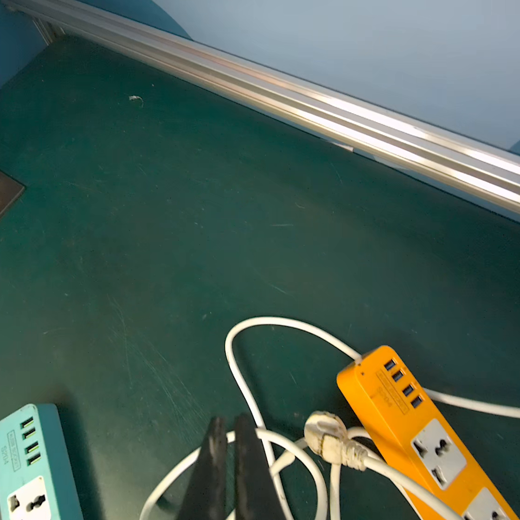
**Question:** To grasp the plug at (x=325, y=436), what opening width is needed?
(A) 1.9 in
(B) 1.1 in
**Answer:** B

